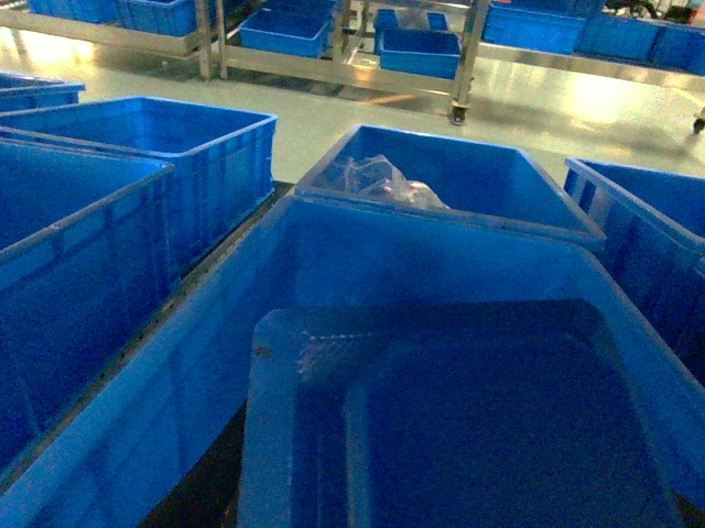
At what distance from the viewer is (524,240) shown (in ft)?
1.511

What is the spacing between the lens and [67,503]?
169mm

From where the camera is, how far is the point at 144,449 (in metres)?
0.224

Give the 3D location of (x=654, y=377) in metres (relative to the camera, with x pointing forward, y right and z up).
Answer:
(0.297, 0.197, -0.070)

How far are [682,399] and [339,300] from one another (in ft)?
1.107

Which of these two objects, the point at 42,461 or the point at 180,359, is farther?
the point at 180,359

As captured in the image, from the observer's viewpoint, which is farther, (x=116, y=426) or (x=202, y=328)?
(x=202, y=328)

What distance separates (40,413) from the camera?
35.8 centimetres

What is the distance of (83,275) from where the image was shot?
38.8 centimetres

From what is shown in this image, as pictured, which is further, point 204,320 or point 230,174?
point 230,174

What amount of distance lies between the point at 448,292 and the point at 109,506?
0.376 m

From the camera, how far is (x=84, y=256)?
1.266 feet

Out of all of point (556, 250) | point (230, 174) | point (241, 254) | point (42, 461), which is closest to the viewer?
point (42, 461)

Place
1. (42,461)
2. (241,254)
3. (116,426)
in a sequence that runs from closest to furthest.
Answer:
(42,461)
(116,426)
(241,254)

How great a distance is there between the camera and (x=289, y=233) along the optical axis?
1.512ft

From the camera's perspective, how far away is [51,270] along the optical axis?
1.142ft

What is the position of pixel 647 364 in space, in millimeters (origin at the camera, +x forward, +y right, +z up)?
(308, 199, -63)

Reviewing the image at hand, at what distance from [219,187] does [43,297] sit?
38.4 centimetres

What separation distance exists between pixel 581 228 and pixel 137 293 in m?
0.505

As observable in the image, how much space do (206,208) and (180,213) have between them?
3.26 inches

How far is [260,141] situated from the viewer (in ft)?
2.775

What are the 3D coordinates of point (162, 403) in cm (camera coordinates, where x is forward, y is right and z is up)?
(23.5, -10.6, -6.8)

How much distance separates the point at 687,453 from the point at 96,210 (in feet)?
1.552
